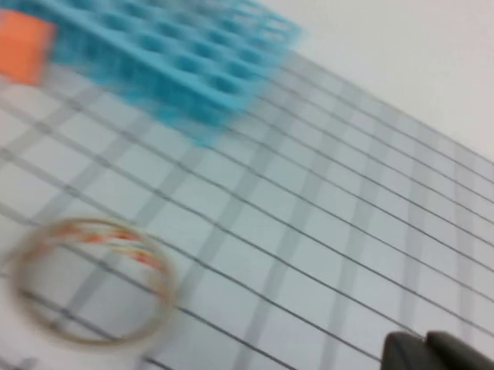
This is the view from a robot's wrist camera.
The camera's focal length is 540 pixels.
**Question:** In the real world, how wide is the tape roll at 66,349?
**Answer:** 0.082 metres

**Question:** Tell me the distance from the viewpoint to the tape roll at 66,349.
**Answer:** 0.254 metres

